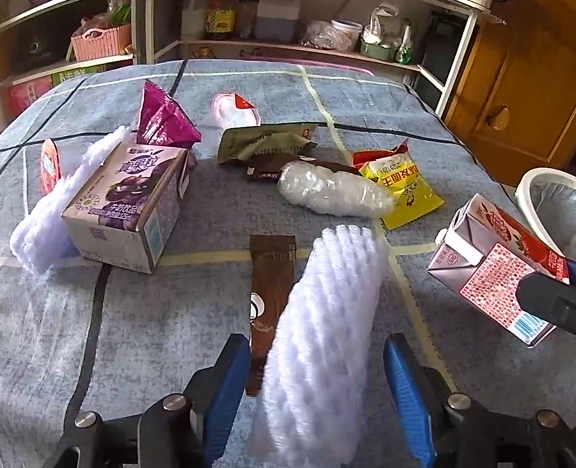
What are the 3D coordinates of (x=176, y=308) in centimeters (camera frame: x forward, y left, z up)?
(14.8, 5.6, -3.6)

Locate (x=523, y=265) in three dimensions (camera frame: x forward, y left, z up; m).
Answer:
(0.110, -0.103, -0.012)

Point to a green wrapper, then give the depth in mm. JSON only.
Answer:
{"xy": [266, 142], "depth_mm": 231}

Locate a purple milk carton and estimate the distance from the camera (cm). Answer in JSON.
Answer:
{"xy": [127, 206], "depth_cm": 14.2}

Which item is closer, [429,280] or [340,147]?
[429,280]

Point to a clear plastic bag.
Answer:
[327, 191]

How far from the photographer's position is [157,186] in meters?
0.155

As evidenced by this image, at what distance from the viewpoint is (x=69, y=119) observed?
28.4 cm

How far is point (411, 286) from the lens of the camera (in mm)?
171

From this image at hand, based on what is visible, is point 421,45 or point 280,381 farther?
point 421,45

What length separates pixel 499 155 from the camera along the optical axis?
1.184 m

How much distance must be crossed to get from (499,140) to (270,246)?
4.622ft

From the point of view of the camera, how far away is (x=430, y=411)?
6.7 cm

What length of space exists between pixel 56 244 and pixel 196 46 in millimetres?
1270

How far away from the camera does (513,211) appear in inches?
9.21

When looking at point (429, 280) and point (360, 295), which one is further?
point (429, 280)

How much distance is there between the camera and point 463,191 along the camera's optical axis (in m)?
0.241

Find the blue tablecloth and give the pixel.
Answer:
(15, 335)

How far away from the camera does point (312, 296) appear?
120mm

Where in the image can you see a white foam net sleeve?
(323,345)

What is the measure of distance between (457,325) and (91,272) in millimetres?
209

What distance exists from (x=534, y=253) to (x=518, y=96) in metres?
1.325

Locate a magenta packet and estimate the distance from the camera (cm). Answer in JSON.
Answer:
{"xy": [163, 119], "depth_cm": 18.7}
